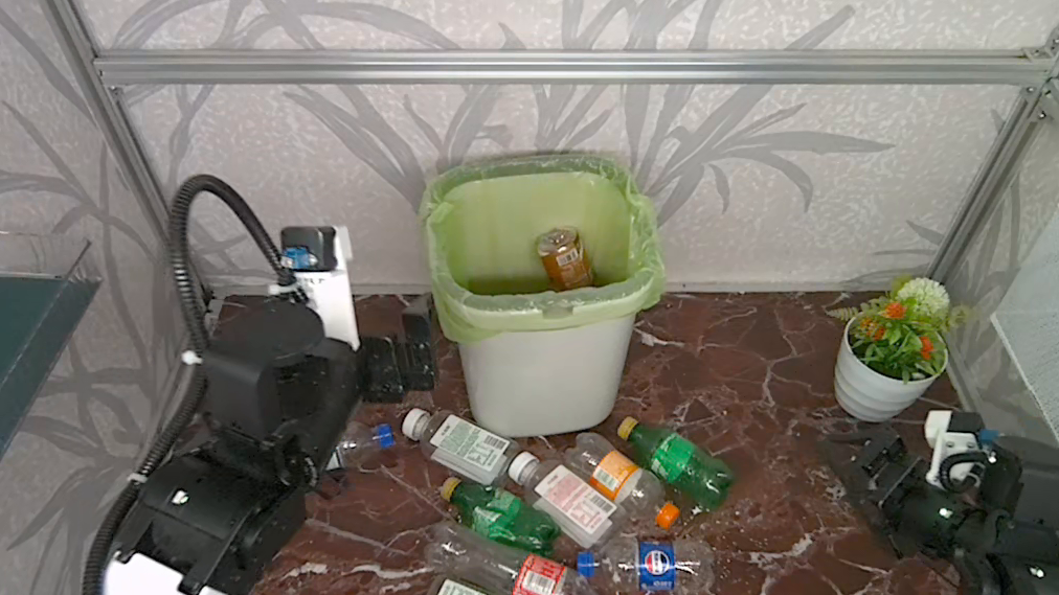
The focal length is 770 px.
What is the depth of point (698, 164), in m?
1.115
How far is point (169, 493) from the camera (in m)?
0.456
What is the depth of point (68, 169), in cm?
95.1
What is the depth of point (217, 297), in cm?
125.7
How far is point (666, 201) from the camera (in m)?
1.164
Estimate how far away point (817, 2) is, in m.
0.938
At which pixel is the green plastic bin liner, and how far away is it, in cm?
(483, 227), 102.4 cm
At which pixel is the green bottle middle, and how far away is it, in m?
(499, 517), 0.939 m
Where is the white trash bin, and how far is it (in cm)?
(542, 382), 101.1 cm
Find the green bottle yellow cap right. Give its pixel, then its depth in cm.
(696, 478), 96.2 cm
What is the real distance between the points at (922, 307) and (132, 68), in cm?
105.6
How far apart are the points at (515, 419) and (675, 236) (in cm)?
41.0
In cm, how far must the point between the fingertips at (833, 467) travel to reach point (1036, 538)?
22.0
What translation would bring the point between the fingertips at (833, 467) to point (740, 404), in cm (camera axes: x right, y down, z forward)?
-2.3, -5.1, 28.6
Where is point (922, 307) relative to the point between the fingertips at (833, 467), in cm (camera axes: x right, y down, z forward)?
19.4, -18.4, 19.7
